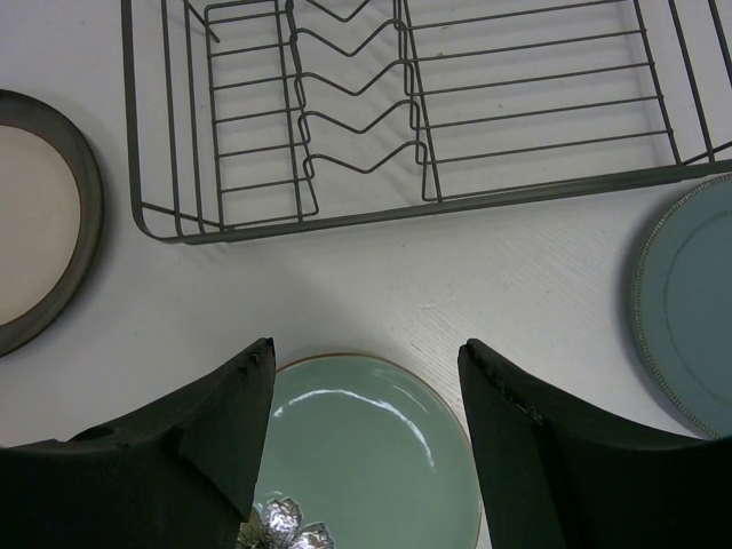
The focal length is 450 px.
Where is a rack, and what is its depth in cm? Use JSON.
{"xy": [313, 114], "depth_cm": 37.8}
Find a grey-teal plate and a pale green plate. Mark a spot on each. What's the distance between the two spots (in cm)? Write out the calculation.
Grey-teal plate: at (682, 277), depth: about 34.3 cm
Pale green plate: at (367, 448), depth: about 33.5 cm
Difference in the image plane: about 27.4 cm
Depth difference = 34.3 - 33.5 = 0.8 cm
Total distance = sqrt(difference in the image plane^2 + depth difference^2) = sqrt(27.4^2 + 0.8^2) = 27.4 cm
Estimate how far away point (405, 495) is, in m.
0.329
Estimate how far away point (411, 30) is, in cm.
38.3
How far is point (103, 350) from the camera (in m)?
0.353
